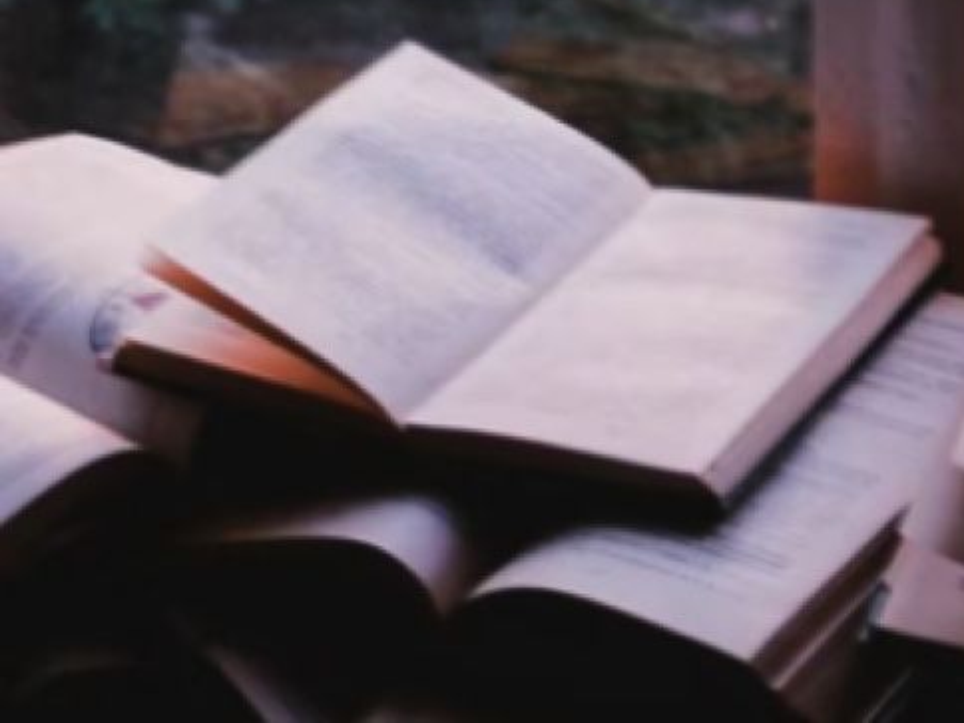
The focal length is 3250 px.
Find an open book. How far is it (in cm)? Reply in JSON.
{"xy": [522, 285], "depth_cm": 109.5}
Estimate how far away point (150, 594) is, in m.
1.055
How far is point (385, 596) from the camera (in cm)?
100.9
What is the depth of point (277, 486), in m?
1.052
